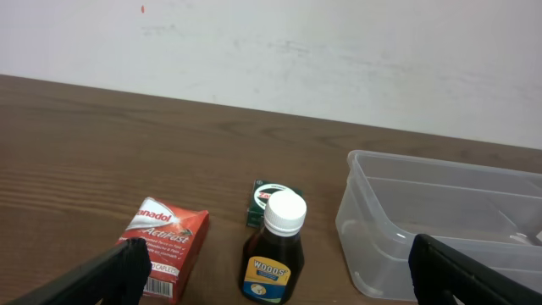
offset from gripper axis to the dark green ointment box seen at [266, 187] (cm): left by 0.9, down by 11.8
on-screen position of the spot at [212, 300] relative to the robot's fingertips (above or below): below
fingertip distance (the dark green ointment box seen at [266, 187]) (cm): 25.0
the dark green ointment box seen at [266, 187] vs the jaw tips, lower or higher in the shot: higher
